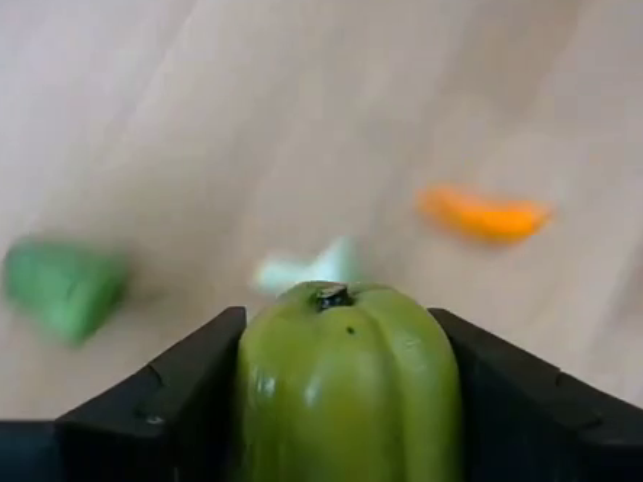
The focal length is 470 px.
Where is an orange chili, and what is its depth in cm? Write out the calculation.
Pixel: (484, 211)
Edge pixels: (417, 206), (541, 227)
Size in the image = √((541 - 417)² + (227 - 206)²) = 126 px
Actual size ≈ 5.3 cm
Distance = focal length · actual size / size in the image = 470 · 5.3 / 126 = 19.8 cm
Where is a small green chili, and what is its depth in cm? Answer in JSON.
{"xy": [67, 286], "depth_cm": 13.0}
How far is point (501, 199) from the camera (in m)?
0.20
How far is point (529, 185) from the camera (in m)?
0.21
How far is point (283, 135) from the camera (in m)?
0.17
